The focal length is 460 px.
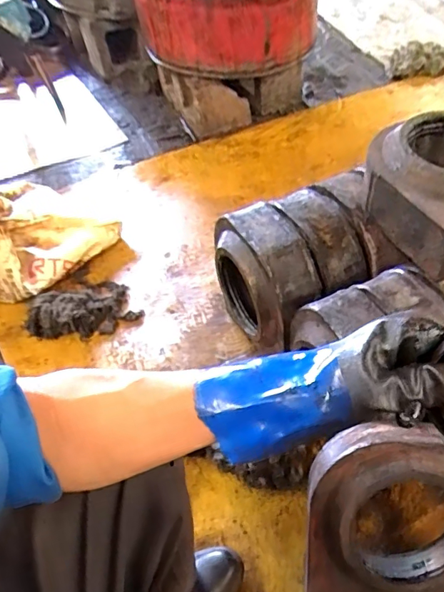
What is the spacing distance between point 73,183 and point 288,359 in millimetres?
1456

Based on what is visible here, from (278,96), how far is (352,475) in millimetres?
1692

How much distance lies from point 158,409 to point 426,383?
217mm

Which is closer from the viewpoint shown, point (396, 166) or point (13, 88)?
point (396, 166)

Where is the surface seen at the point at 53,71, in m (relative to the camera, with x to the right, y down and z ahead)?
(-0.599, -0.769, 2.206)

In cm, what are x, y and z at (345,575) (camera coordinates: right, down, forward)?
(19.8, 44.8, 62.6)

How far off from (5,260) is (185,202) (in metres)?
0.593

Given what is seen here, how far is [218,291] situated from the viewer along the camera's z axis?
134.7cm

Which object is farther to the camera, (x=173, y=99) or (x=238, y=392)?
(x=173, y=99)

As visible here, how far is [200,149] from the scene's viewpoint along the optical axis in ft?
6.140

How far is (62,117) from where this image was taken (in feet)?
7.030

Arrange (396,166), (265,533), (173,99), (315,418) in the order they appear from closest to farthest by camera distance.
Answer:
(315,418) < (265,533) < (396,166) < (173,99)

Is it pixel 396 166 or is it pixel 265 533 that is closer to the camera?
pixel 265 533

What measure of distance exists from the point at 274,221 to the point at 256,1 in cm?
88.4

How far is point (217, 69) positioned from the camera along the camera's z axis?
171.1cm

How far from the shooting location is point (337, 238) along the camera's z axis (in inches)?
38.15

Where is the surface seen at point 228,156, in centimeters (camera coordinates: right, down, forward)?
(5.3, -44.0, 185.1)

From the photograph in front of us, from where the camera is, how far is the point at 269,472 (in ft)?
2.786

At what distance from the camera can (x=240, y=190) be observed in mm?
1747

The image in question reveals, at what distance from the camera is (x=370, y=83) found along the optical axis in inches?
84.05

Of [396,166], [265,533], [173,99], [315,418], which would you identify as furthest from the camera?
[173,99]

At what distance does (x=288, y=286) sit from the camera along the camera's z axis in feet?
3.034

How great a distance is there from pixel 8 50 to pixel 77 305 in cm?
104.8
